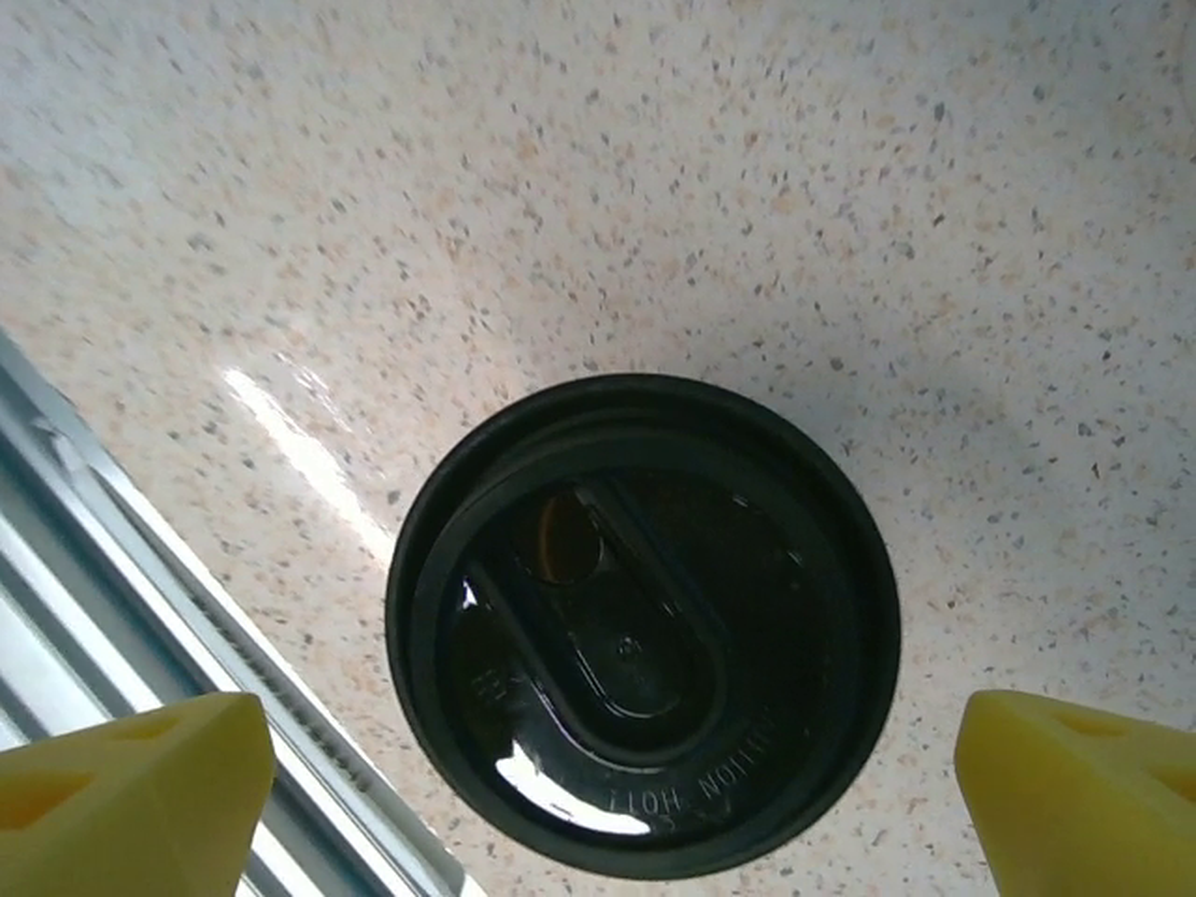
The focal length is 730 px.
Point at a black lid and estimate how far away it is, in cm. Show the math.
Position in the image: (645, 626)
Edges: (387, 626), (897, 626)
Size in pixels = 897 − 387 = 510 px
Real size ≈ 8.4 cm
Distance = focal length × real size / size in pixels = 730 × 8.4 / 510 = 12.0 cm
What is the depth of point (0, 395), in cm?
23.3
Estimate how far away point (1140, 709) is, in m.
0.21
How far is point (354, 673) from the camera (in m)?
0.23
